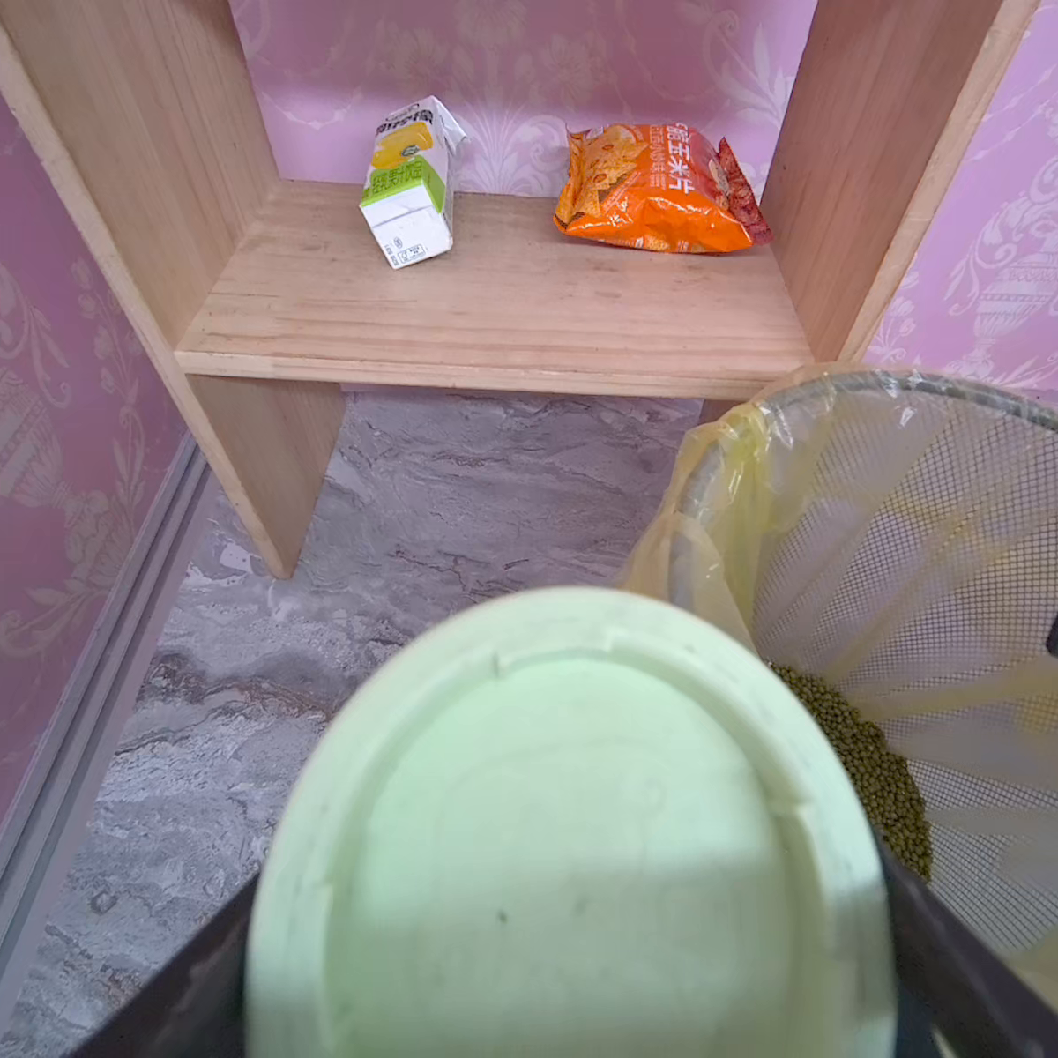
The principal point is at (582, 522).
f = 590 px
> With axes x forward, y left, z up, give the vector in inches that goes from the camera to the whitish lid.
(3.1, 0.0, -1.7)
